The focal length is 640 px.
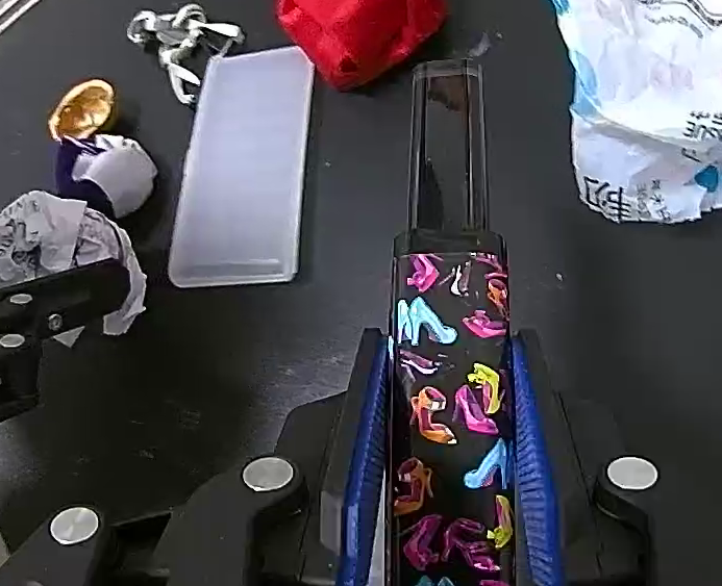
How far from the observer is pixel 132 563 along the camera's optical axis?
0.075m

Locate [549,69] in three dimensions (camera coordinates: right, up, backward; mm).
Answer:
(76, 90, -239)

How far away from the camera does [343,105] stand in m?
0.257

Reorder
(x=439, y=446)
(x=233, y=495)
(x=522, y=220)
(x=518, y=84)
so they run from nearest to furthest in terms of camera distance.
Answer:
(x=233, y=495) → (x=439, y=446) → (x=522, y=220) → (x=518, y=84)

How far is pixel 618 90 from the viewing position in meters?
0.161

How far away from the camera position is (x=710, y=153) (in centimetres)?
17.1

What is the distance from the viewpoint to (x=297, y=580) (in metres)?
0.071

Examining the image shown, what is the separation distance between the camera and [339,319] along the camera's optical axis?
0.735ft

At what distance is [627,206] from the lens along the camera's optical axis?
0.607 ft

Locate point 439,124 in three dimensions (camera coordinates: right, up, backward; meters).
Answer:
(0.017, 0.037, -0.135)

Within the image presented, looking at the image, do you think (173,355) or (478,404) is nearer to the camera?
(478,404)

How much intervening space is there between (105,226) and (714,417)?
0.694 ft

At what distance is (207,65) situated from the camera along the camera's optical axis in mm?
277

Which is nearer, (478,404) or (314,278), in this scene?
(478,404)

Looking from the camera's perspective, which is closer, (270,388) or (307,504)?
(307,504)

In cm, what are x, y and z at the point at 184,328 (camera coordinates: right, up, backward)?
(-6.7, -1.5, -23.8)

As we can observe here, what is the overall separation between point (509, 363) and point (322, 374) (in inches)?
4.48

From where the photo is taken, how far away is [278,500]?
0.262ft

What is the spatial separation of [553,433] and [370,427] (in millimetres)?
28

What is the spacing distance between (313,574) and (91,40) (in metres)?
0.337

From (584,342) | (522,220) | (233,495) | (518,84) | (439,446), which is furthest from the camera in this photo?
(518,84)

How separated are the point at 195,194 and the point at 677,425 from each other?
0.649 feet
